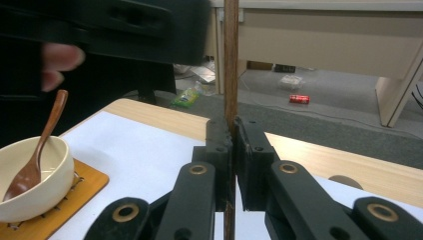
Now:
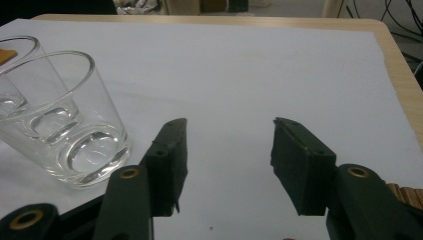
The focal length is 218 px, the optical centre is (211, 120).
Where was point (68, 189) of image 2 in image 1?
out of view
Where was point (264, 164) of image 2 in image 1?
out of view
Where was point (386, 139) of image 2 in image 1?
out of view
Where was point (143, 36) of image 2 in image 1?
hidden
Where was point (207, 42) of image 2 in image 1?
hidden
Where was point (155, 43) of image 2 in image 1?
hidden
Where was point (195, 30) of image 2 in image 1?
hidden
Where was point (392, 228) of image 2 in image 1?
on the gripper
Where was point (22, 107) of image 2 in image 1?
out of view
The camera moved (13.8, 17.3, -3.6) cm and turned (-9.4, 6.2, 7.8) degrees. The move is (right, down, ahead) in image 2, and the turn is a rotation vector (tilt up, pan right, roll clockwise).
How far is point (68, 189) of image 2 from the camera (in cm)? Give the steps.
Same point in image 1: out of view, so can't triangulate
Depth by eye: about 17.7 cm
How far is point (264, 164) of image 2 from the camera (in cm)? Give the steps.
Same point in image 1: out of view, so can't triangulate
Depth by eye: about 17.6 cm
